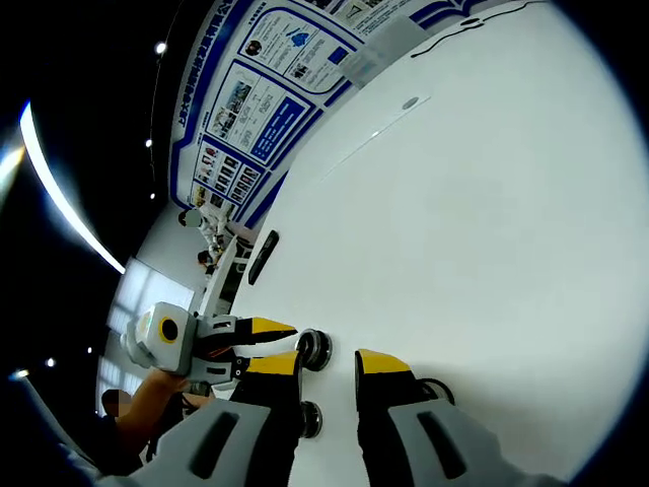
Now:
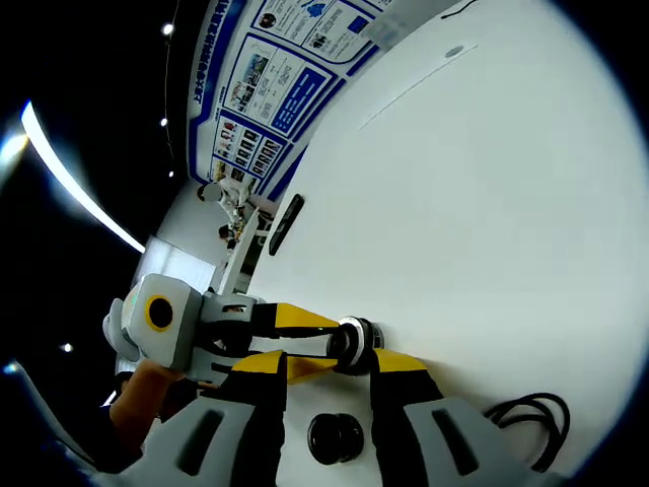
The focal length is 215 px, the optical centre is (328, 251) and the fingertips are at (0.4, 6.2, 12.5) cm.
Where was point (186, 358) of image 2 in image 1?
[187, 365]
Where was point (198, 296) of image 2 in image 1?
[193, 318]
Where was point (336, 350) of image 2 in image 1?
[299, 351]
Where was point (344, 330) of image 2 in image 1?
[305, 337]
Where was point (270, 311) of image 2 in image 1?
[248, 324]
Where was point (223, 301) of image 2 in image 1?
[213, 321]
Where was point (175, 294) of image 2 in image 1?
[179, 316]
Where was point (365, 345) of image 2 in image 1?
[318, 349]
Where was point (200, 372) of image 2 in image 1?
[197, 376]
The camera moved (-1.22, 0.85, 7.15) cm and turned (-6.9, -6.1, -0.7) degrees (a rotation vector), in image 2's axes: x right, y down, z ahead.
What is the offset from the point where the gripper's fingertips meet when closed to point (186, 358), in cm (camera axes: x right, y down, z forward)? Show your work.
Match in image 1: (187, 365)
Lens distortion: too large to triangulate
Depth ≈ 13.1 cm
Right of the camera ≈ -11.7 cm
Down from the camera ≈ 8.8 cm
Offset = (right, down, depth) - fingertips = (-11.7, 8.8, 13.1) - (0.4, 6.2, 12.5) = (-12.1, 2.6, 0.6) cm
If I closed now, would that point be between the fingertips? no
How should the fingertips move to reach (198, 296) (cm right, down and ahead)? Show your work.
Match in image 1: (193, 318)
Lens distortion: too large to triangulate
Depth ≈ 15.8 cm
Right of the camera ≈ -11.3 cm
Down from the camera ≈ 3.9 cm
Offset = (right, down, depth) - fingertips = (-11.3, 3.9, 15.8) - (0.4, 6.2, 12.5) = (-11.7, -2.3, 3.3) cm
If I closed now, would that point be between the fingertips? no
